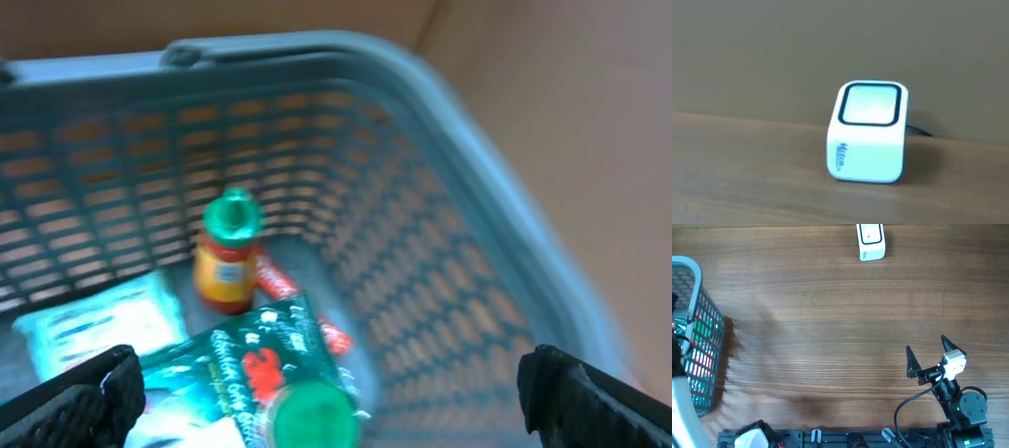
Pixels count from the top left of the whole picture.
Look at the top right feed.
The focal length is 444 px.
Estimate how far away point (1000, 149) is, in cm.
59.8
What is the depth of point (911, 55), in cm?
60.3
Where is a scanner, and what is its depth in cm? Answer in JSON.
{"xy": [869, 131], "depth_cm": 51.2}
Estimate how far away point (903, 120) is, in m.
0.524
